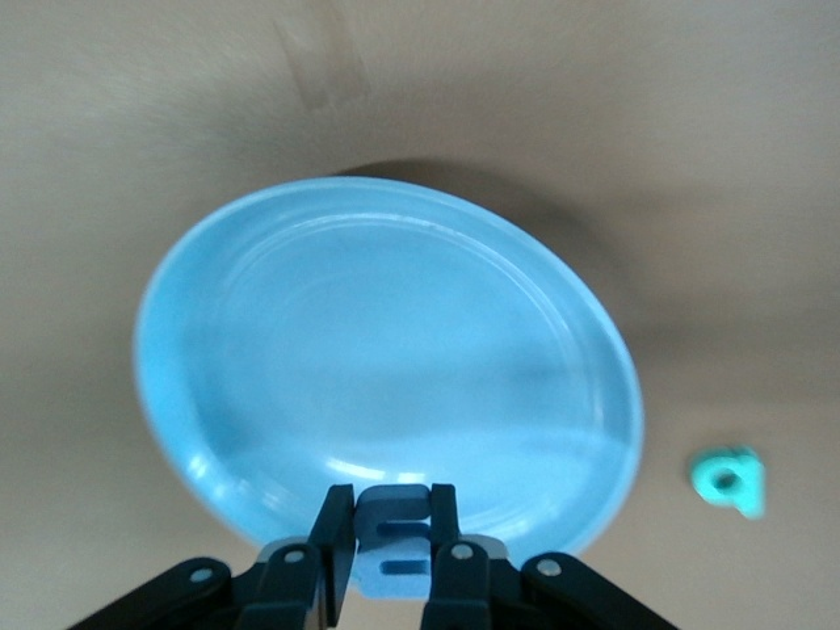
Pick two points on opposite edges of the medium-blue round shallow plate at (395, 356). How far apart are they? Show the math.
Actual span ≈ 18.5 cm
Edge pixels: (135, 346), (639, 387)
Span in the image = √((639 − 135)² + (387 − 346)²) = 506 px
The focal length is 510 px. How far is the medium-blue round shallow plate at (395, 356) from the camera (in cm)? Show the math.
Depth = focal length × actual span ÷ span in the image = 510 × 18.5 ÷ 506 = 18.6 cm
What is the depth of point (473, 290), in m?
0.185
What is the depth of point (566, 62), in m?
0.151
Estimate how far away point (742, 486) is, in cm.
20.5
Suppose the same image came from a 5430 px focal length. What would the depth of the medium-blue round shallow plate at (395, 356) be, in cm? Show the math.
Depth = focal length × actual span ÷ span in the image = 5430 × 18.5 ÷ 506 = 198.5 cm
